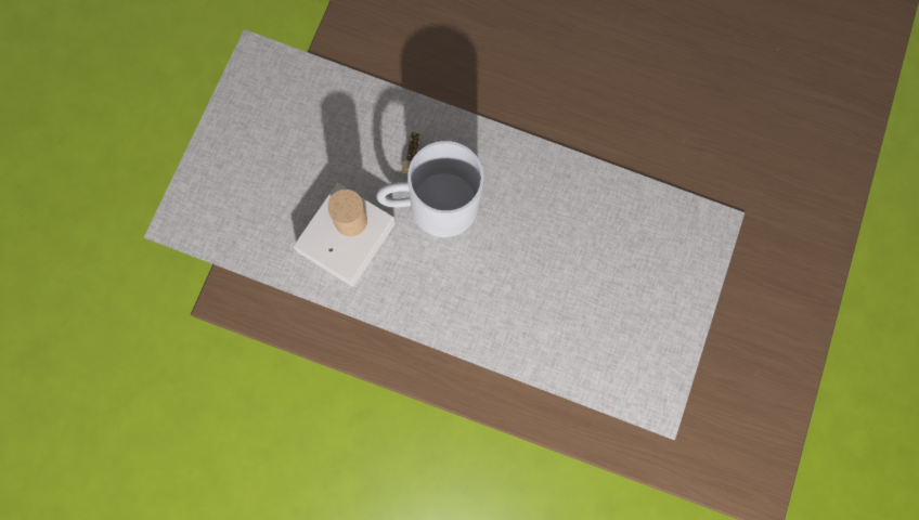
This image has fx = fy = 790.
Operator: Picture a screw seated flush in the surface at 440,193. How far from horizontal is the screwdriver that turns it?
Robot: about 90°
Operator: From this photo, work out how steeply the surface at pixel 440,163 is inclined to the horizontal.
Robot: about 90°
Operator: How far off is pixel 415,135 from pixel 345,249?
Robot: about 165 millimetres
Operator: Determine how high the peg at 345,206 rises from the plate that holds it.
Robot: about 58 millimetres
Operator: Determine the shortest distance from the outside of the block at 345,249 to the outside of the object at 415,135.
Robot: about 57 millimetres
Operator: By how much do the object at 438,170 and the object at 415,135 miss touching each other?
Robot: about 8 millimetres
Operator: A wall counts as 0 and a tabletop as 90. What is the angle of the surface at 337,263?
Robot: about 90°
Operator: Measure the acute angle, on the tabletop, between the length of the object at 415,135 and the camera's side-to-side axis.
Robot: about 82°
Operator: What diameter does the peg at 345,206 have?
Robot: about 38 millimetres
